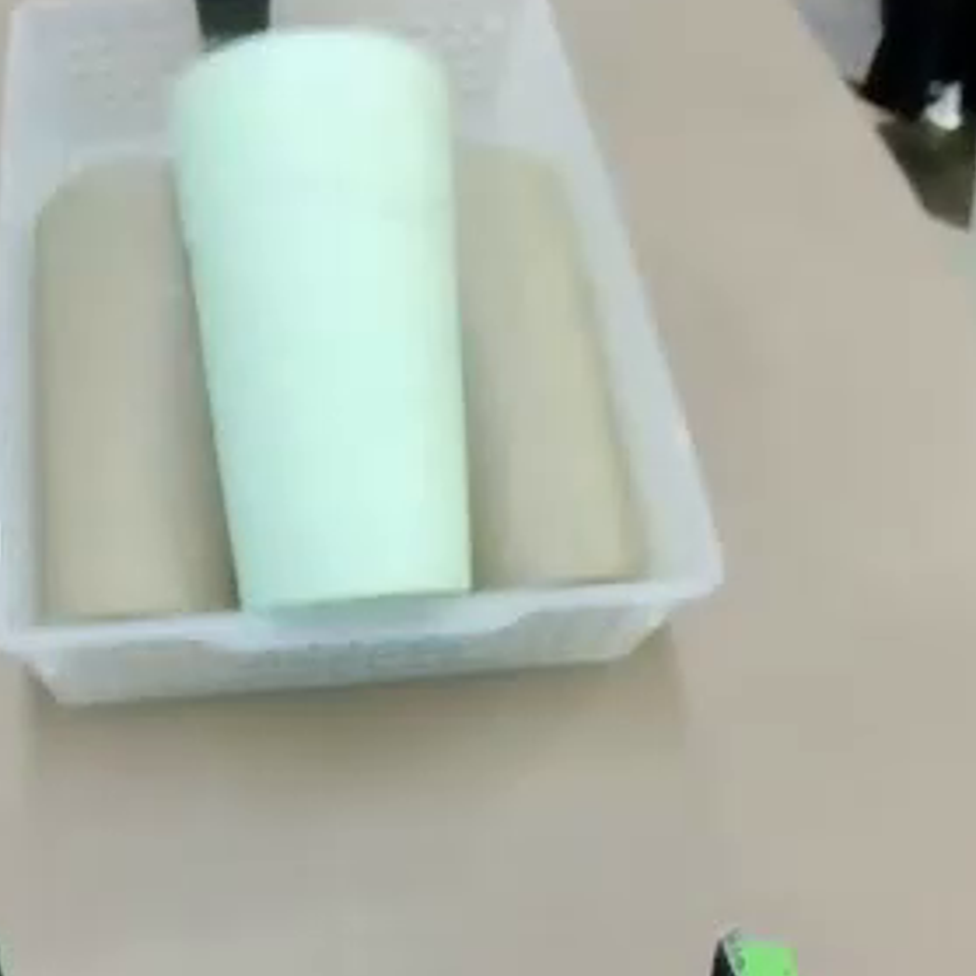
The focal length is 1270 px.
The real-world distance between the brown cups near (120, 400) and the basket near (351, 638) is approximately 10.0 centimetres.
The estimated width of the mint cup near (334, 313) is 7.2 centimetres.
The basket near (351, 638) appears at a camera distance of 34.8 centimetres.
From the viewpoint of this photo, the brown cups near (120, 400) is 37.0 centimetres away.
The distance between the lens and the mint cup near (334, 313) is 32.3 centimetres.
